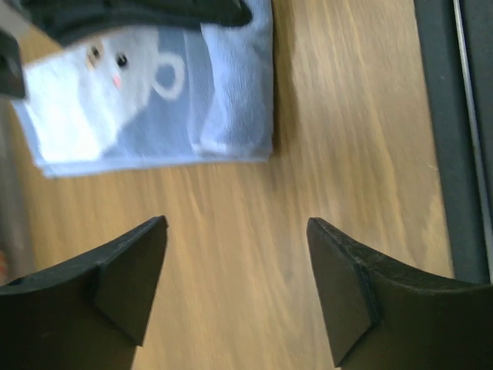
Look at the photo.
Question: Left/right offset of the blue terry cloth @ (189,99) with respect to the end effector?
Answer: Left: 43 millimeters

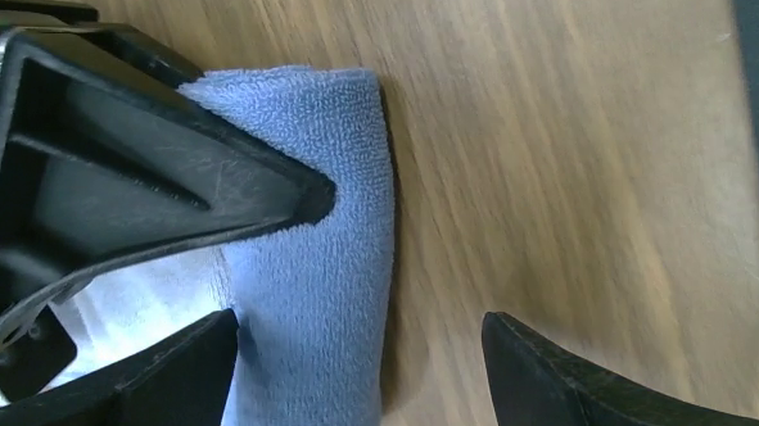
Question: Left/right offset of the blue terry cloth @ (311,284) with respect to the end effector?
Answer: Left: 13 millimeters

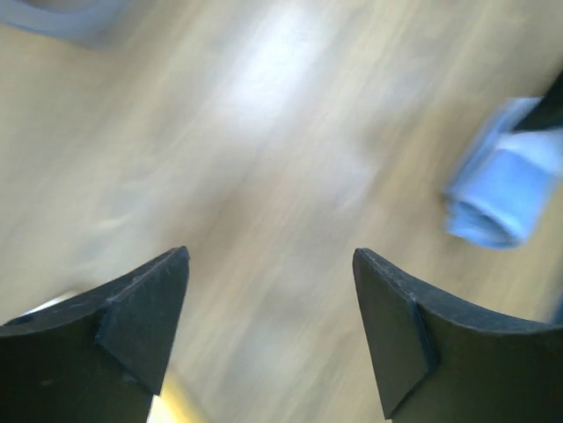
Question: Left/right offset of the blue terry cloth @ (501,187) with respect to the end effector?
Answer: Right: 180 millimeters

